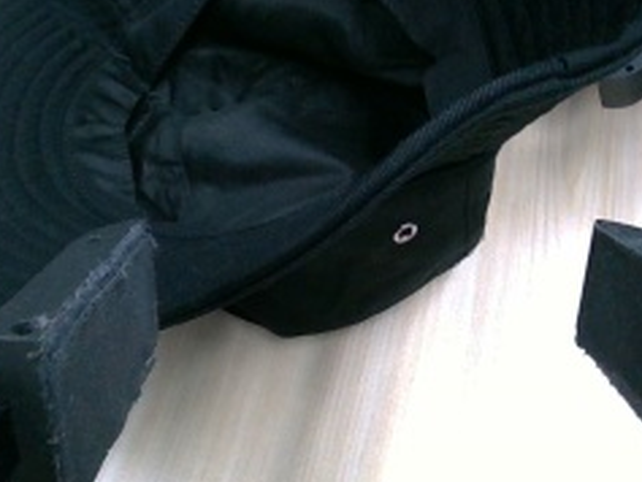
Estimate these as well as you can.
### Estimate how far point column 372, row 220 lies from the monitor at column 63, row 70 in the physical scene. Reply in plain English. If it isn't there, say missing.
missing

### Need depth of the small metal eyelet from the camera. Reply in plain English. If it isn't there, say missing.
Measured from the camera, the small metal eyelet is 0.189 meters away.

